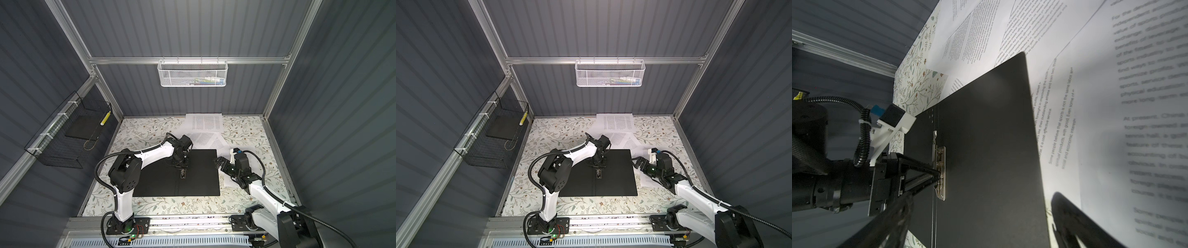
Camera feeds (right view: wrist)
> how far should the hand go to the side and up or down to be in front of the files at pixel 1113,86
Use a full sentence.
Pointing the fingers straight at the files at pixel 1113,86 calls for a shift of 11 centimeters to the right and 6 centimeters up.
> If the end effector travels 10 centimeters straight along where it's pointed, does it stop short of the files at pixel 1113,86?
no
